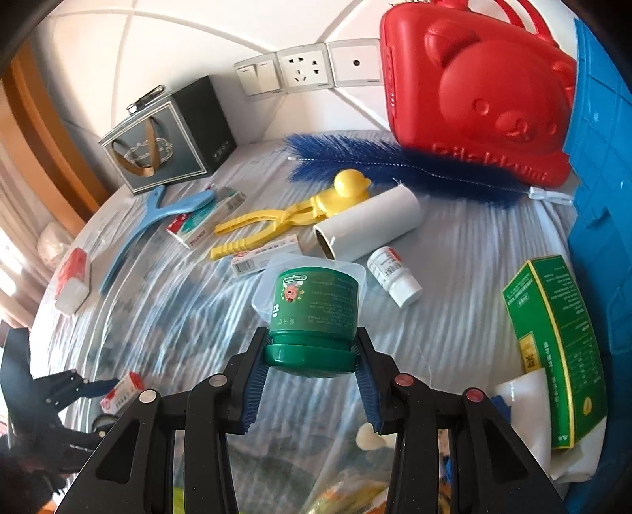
At what distance from the camera does the surface at 386,383 appear?
1) 2 centimetres 2) 4 centimetres 3) 8 centimetres 4) 15 centimetres

3

How much more depth does the surface at 271,185 have than the surface at 461,107?
1) 52 centimetres 2) 97 centimetres 3) 28 centimetres 4) 15 centimetres

4

Any idea how far the surface at 394,287 is from the surface at 293,277?
1) 6 centimetres 2) 21 centimetres 3) 11 centimetres 4) 40 centimetres

3

